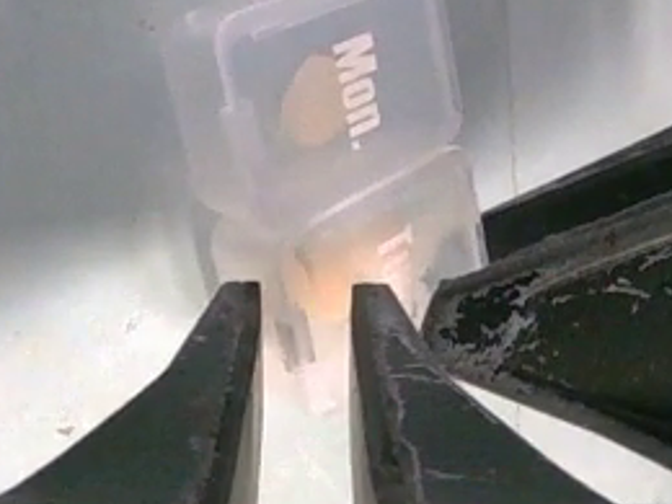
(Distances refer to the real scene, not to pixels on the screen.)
The segment joining the point at (249, 363) and the point at (670, 94) has a length of 0.150 m.
Of the point at (469, 466) and the point at (249, 363), the more remote from the camera is the point at (249, 363).
The point at (598, 9) is at a depth of 0.217 m.
Of the point at (670, 94) and the point at (102, 89), the camera is closer to the point at (102, 89).
